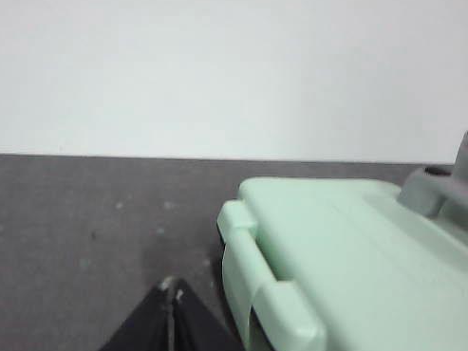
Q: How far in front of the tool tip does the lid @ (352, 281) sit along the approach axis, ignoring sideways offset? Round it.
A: Roughly 13 centimetres.
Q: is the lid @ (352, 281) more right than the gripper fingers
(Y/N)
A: Y
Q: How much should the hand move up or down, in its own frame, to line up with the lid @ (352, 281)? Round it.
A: Down 7 centimetres.
